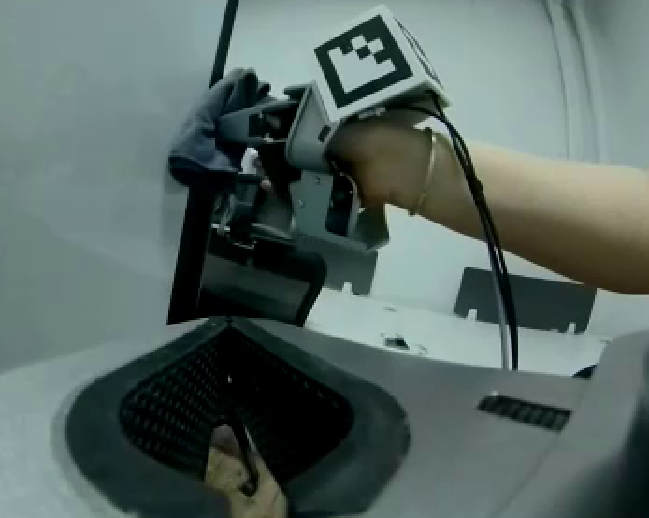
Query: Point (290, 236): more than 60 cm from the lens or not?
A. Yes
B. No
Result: A
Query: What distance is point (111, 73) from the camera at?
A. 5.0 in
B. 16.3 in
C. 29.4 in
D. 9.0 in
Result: A
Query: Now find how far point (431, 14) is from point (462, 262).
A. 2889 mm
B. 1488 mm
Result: B
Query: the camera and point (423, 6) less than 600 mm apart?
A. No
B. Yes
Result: A
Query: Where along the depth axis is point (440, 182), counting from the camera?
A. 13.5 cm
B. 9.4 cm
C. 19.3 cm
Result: C
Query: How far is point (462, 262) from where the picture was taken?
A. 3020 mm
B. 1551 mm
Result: B
